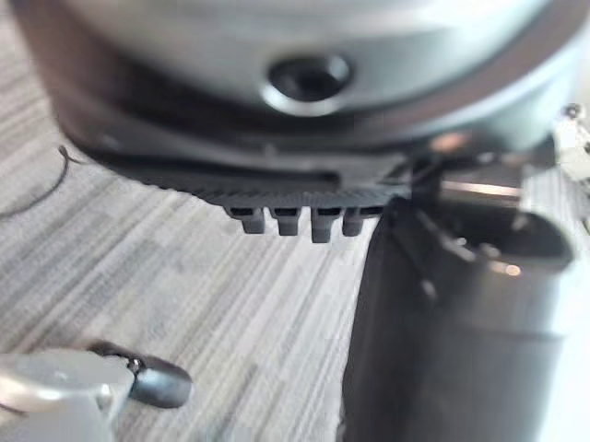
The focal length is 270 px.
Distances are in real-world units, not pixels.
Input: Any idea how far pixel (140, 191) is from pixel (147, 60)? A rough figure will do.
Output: 69 cm
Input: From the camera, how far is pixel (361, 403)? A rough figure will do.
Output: 6 cm
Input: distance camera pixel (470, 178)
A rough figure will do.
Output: 5 cm
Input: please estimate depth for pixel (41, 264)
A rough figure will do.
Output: 53 cm
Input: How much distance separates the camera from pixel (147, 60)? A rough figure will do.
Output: 5 cm
